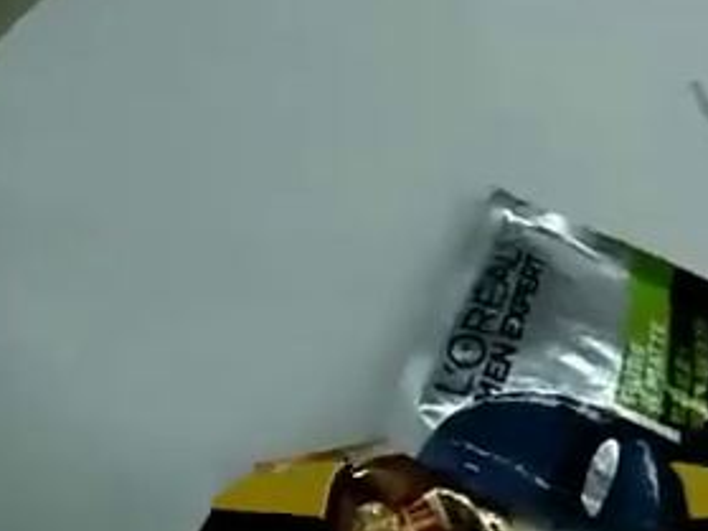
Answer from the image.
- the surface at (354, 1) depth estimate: 31.2 centimeters
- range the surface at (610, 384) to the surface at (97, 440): 16.9 centimeters
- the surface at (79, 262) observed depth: 18.3 centimeters
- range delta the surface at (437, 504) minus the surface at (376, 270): -5.5 centimeters
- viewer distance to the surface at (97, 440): 14.6 centimeters
